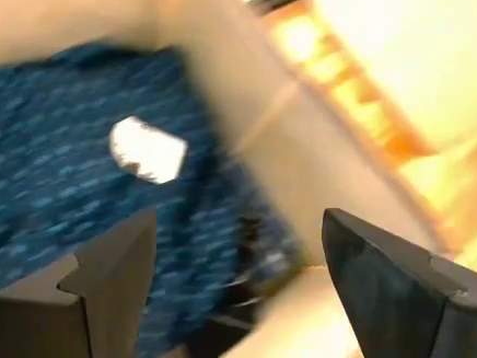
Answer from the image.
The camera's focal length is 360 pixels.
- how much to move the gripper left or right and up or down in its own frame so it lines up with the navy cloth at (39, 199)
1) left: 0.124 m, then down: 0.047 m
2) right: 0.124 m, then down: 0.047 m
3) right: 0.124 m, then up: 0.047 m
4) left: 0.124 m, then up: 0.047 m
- 1
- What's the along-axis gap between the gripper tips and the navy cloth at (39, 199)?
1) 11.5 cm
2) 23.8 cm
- 1
